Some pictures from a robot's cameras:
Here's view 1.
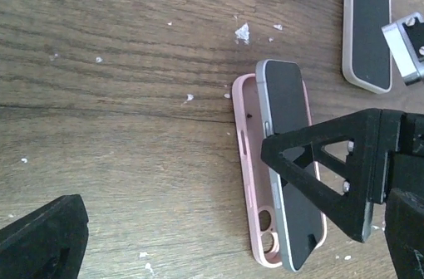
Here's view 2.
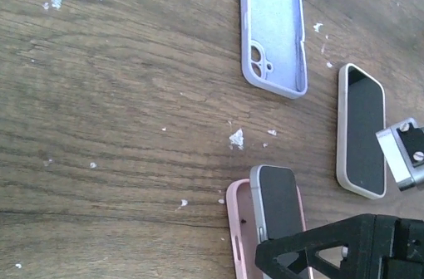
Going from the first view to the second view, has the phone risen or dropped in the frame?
Dropped.
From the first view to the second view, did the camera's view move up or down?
Up.
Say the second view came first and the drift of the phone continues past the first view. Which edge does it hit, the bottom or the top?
The top.
